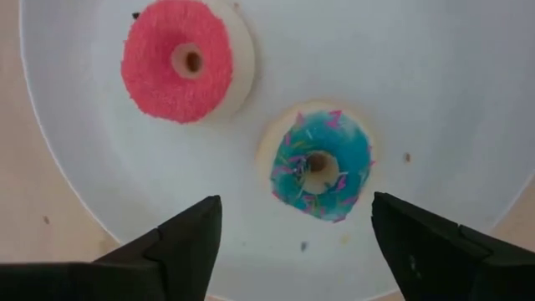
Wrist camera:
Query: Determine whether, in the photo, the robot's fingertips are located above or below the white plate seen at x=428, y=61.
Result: below
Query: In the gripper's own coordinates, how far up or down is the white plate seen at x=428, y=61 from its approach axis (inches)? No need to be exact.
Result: up by 2 inches
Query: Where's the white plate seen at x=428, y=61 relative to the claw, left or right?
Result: right
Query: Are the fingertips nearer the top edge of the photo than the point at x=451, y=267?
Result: yes
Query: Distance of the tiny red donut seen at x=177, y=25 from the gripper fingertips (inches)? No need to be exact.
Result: roughly 3 inches
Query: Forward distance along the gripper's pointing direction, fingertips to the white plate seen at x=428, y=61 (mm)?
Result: roughly 7 millimeters
